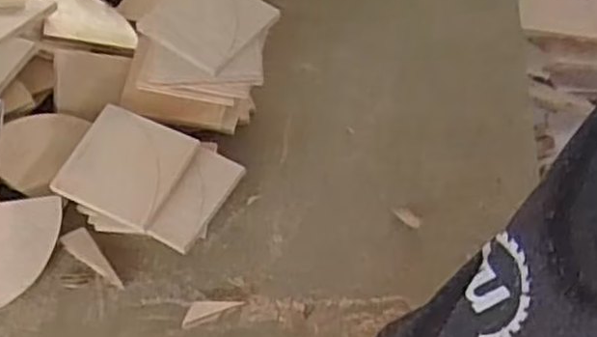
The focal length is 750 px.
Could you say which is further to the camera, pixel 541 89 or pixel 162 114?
pixel 541 89

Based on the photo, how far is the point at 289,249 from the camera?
689 millimetres

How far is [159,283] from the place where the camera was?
66.6cm

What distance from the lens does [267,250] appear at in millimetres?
688

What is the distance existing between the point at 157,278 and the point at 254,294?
0.291 feet

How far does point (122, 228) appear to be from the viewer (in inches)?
25.97

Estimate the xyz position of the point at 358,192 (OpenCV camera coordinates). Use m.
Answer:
(0.056, 0.023, 0.723)

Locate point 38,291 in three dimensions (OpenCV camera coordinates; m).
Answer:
(-0.234, 0.110, 0.656)

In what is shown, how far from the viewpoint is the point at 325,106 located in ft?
2.552

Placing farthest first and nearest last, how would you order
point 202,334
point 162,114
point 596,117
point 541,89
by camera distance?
point 541,89 > point 162,114 > point 202,334 > point 596,117

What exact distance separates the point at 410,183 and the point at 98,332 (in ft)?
1.047

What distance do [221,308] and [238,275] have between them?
0.039 m

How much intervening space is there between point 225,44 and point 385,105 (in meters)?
0.185

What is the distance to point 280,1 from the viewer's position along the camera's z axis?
0.857 metres

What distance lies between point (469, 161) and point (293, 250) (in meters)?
0.195

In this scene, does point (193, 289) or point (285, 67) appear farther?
point (285, 67)

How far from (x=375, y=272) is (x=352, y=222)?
0.056 metres

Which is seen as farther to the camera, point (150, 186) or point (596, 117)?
point (150, 186)

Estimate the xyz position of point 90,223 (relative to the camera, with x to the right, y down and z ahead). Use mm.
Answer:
(-193, 51, 680)

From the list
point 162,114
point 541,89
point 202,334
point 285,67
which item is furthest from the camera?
point 541,89

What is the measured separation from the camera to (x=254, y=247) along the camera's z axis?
27.22 inches

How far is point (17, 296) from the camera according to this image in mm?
650

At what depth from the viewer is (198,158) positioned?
26.79 inches
